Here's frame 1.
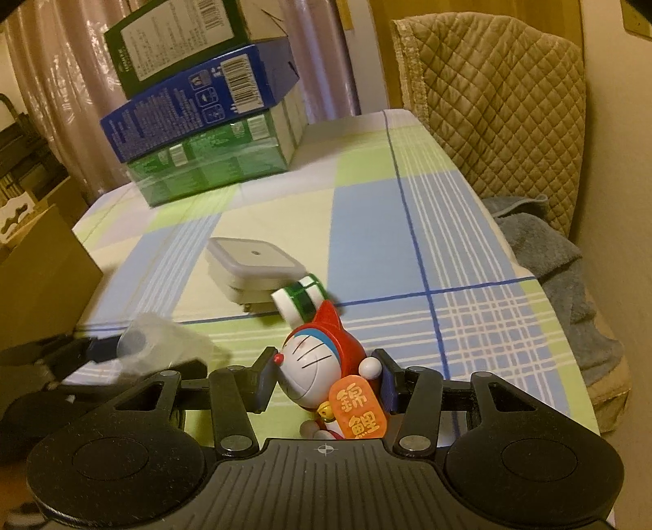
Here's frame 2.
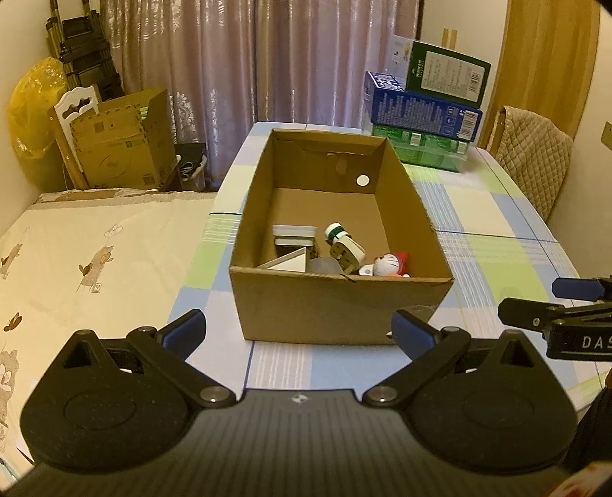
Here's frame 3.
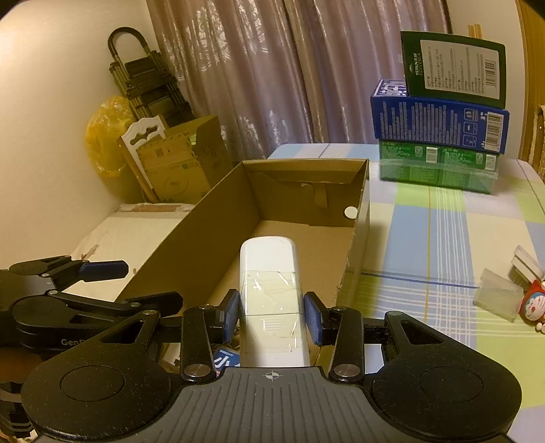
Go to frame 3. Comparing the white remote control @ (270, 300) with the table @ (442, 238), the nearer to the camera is the white remote control.
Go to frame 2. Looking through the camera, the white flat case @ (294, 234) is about 39.8 centimetres away.
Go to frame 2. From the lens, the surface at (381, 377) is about 30.0 centimetres away.
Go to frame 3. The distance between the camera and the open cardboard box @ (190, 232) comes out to 33.2 centimetres.
